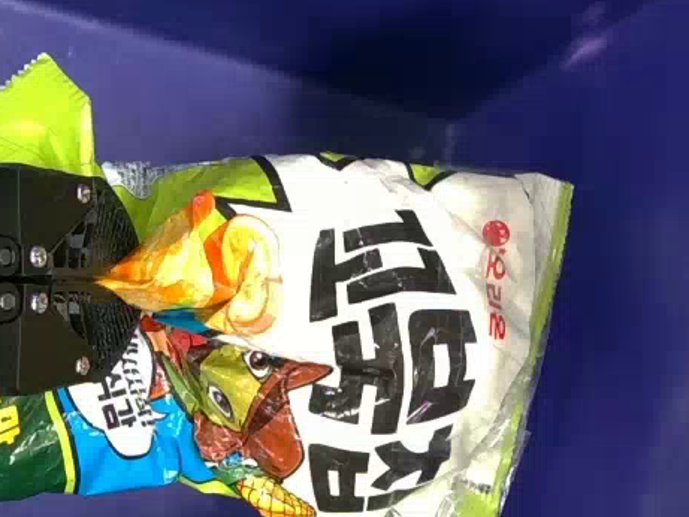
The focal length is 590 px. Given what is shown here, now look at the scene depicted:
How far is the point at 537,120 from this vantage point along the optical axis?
0.274 m

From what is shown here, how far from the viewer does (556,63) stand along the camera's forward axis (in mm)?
269

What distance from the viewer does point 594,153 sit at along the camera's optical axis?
24.2 centimetres

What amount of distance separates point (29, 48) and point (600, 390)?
0.251 m

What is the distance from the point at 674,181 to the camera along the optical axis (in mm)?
204

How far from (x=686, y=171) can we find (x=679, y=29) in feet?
0.182

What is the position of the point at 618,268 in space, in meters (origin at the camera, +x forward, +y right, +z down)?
(0.219, 0.102, 0.004)

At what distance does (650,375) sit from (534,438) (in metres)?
0.059

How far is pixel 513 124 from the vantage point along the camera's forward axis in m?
0.286

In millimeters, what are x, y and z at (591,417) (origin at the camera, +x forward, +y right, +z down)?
(215, 91, 59)

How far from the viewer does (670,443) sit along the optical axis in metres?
0.185

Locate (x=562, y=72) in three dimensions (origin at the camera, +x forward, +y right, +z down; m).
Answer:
(0.267, 0.098, -0.084)

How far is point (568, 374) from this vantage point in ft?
0.753

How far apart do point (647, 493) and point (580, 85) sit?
16.5 centimetres

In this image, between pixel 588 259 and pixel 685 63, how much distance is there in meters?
0.077

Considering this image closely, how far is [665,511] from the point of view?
0.181 meters

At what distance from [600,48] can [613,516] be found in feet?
0.607

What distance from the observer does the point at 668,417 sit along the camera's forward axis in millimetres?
187
